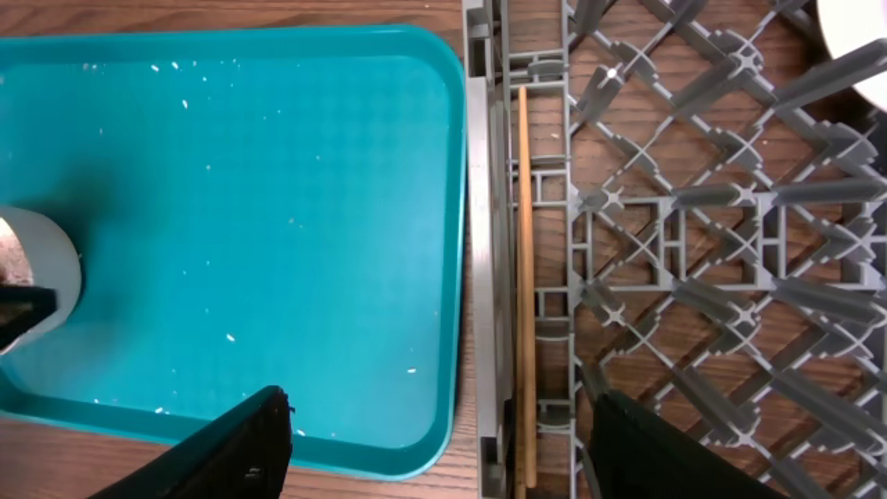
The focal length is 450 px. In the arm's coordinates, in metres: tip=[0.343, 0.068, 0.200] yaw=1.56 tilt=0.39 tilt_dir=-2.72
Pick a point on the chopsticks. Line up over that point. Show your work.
Chopsticks: pixel (527, 277)
Spot straight below the gripper: (481, 308)
Gap right in the image ≈ 0.022 m
Gap up in the image ≈ 0.004 m
Image right, in the arm's axes = (cos(yaw), sin(yaw)) = (cos(1.56), sin(1.56)) = (0.011, 1.000)
Image up, in the arm's axes = (-sin(yaw), cos(yaw)) = (-1.000, 0.011)
Move = gap right × image right + gap up × image up = 0.022 × (0.011, 1.000) + 0.004 × (-1.000, 0.011) = (-0.004, 0.022) m
Target = tip + move = (0.343, 0.068) + (-0.004, 0.022) = (0.339, 0.090) m
Length of the move = √((-0.004)² + 0.022²) = 0.022 m
Lined up before the move (within 0.02 m)? 0.022 ≥ 0.02, so no
